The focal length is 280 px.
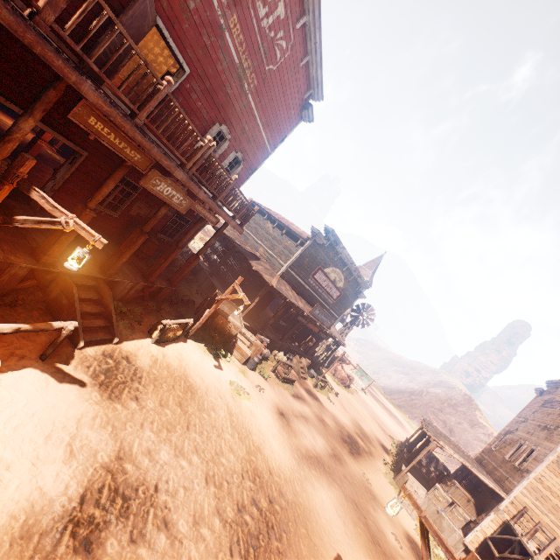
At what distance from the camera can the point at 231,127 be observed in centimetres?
1205

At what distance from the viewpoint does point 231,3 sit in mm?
8430

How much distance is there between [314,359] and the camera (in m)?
24.1

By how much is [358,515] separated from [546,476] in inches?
458

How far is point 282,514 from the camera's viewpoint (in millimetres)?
7539

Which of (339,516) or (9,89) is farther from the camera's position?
(339,516)

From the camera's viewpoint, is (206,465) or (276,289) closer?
(206,465)

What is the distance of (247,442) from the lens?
8938mm

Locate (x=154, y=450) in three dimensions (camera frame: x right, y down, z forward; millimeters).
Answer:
(-2747, 3723, 6125)

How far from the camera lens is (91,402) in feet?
19.3

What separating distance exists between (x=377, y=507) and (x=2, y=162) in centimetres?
1962

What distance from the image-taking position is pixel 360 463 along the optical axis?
15.2 meters

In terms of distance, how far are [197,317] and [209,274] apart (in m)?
6.29

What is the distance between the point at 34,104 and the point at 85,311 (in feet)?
15.5

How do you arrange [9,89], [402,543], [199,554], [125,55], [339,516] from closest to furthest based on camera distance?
[199,554], [9,89], [125,55], [339,516], [402,543]

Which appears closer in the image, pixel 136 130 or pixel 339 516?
pixel 136 130

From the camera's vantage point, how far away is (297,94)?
13789 millimetres

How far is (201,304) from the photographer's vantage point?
14.4 metres

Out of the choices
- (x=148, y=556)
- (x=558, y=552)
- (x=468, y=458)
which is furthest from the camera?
(x=468, y=458)

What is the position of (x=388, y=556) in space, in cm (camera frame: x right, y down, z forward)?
(381, 972, 986)

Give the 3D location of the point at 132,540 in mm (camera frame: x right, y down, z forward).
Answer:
(-2361, 4169, 4484)

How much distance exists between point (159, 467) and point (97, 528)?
163cm

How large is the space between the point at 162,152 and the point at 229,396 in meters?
8.33
